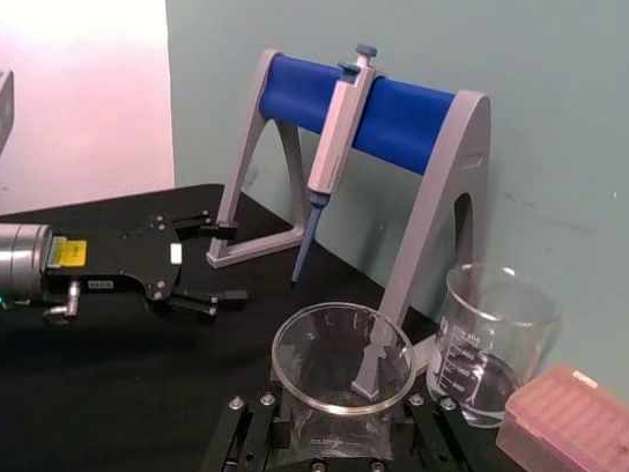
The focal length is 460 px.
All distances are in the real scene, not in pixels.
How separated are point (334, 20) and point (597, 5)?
0.313m

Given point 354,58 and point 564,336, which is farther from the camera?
point 354,58

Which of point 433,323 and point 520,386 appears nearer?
point 520,386

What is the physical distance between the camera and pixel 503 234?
1.462 feet

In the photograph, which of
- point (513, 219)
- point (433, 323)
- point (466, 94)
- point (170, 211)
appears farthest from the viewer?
point (170, 211)

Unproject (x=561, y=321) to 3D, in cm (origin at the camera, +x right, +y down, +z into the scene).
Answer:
(22.7, 7.8, 41.8)

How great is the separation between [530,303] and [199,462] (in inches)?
12.05

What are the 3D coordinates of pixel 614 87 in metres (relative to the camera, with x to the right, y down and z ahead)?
(0.231, -0.115, 0.342)

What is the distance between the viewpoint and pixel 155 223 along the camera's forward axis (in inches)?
15.29

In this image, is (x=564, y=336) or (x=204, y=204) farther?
(x=204, y=204)

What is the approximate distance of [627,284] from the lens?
0.367 m

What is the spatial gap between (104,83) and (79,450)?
2.660 feet

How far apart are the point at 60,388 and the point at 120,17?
0.789 metres

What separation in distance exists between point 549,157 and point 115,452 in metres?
0.429

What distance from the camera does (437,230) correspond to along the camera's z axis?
372mm

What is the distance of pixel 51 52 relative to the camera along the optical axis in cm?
86.5

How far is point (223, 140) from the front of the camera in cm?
87.4

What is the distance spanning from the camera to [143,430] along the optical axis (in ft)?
1.211

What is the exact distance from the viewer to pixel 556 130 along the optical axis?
0.384 meters

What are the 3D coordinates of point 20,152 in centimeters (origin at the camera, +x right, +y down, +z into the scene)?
(-59.4, -16.9, 91.0)

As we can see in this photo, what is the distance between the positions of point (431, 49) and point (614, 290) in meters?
0.286

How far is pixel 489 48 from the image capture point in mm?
414

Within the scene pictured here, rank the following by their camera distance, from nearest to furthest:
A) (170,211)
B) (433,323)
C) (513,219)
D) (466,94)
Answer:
(466,94)
(513,219)
(433,323)
(170,211)
